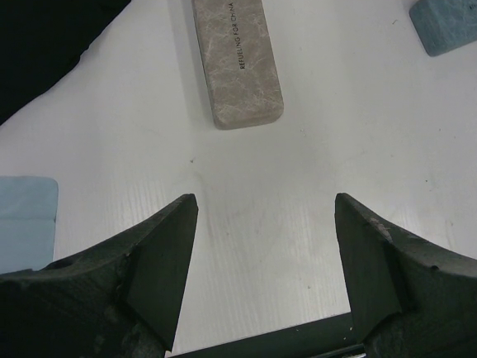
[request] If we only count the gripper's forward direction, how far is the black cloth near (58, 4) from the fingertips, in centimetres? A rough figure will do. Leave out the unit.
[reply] 20
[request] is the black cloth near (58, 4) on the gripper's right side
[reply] nope
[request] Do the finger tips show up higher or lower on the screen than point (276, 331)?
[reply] higher
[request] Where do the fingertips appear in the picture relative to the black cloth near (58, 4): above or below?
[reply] below
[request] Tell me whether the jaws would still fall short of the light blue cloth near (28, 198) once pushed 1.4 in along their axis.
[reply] yep
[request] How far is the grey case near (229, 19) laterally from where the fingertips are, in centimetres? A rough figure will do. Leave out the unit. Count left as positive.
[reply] 3
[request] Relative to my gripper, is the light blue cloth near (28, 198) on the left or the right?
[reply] left
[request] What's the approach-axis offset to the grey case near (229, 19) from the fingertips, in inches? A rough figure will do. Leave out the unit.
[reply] 8
